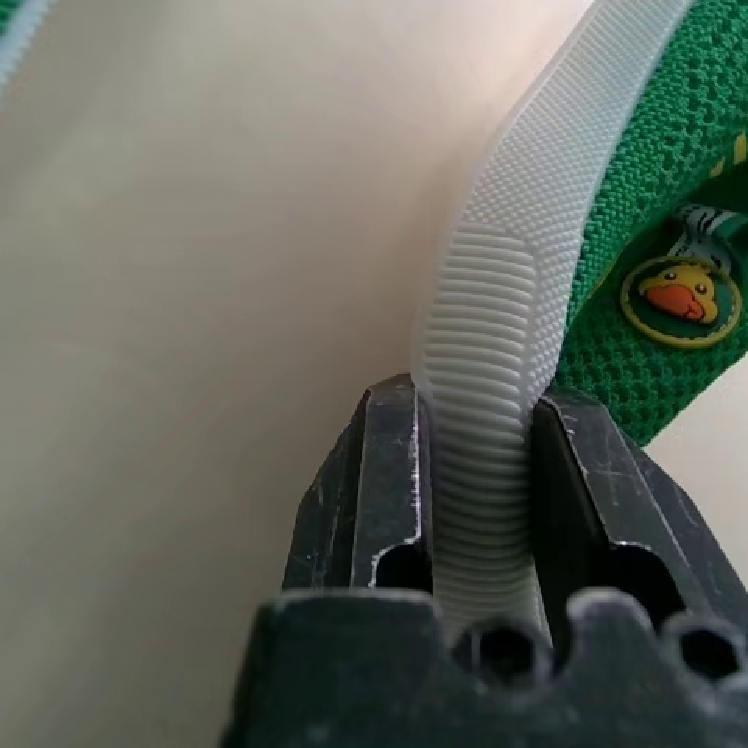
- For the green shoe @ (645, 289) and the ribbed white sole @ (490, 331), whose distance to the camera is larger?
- The farther one is the green shoe.
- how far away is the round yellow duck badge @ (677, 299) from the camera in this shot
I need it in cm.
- I'd say 13.1 cm.
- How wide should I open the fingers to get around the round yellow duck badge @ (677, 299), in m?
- About 0.026 m.
